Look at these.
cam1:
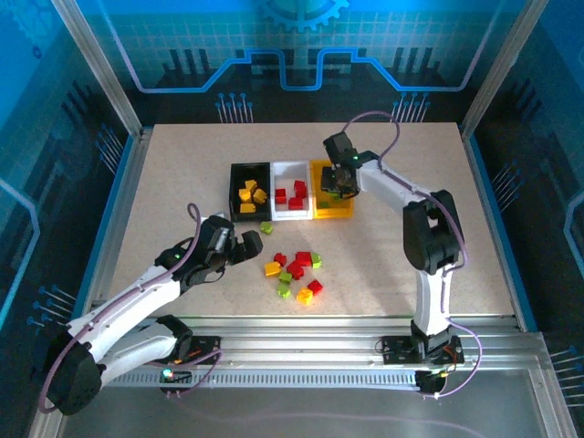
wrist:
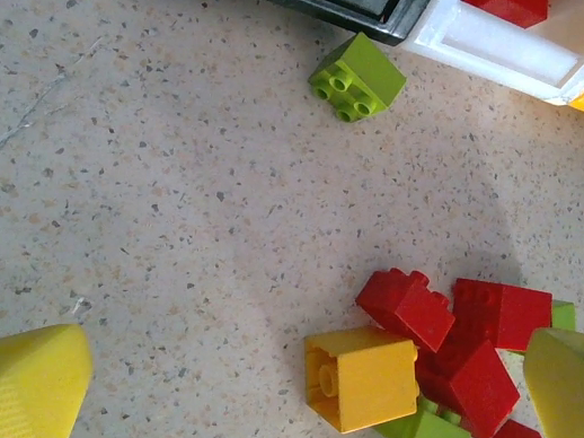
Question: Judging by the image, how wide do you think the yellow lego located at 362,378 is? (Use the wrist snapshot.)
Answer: about 1.9 inches

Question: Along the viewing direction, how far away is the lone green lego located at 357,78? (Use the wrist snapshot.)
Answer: about 7.5 inches

